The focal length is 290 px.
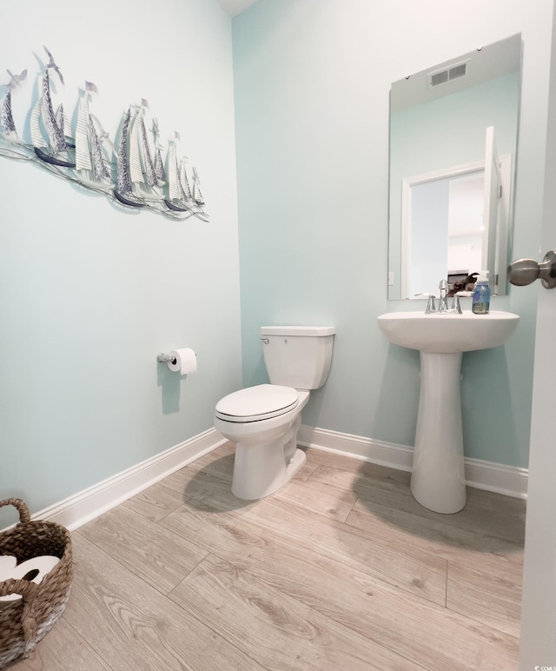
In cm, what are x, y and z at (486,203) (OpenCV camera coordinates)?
(85, -54, 117)

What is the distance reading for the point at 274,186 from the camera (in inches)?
66.3

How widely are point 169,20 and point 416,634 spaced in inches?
100

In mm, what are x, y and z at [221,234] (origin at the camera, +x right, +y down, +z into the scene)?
(-341, -616, 1742)

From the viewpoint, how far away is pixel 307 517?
43.9 inches

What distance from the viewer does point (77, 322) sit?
110cm

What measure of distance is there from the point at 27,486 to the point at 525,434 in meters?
1.90

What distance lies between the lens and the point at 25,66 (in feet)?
3.10

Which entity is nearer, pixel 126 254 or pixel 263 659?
pixel 263 659

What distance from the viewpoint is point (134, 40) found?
1.25 m

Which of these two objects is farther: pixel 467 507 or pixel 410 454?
pixel 410 454

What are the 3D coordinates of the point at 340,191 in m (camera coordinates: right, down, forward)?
(0.32, -0.75, 1.48)

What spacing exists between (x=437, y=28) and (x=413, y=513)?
1993mm

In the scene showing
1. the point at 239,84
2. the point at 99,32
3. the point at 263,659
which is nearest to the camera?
the point at 263,659

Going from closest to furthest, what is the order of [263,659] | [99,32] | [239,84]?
[263,659], [99,32], [239,84]

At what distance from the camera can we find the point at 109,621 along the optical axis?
30.2 inches

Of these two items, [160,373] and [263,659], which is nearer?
[263,659]

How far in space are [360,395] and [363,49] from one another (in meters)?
1.69

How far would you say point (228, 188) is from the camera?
178 cm

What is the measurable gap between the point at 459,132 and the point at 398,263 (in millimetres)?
579

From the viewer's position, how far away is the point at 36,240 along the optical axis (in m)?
0.99

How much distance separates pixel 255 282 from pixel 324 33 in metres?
1.30

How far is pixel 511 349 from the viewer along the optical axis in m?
1.18
